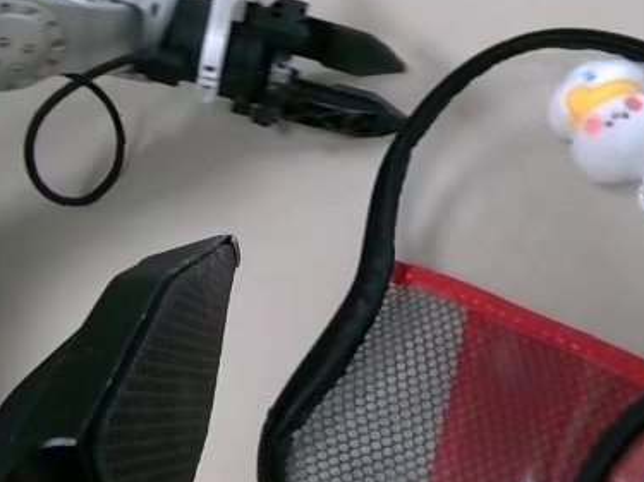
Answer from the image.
Q: Which one is more distant from the lens: the spot at x=330, y=369 or the spot at x=507, y=98?
A: the spot at x=507, y=98
Q: Is it the spot at x=131, y=422 or the spot at x=218, y=83 that's closer to the camera?
A: the spot at x=131, y=422
Q: The spot at x=576, y=321 — depth?
A: 28.3 cm
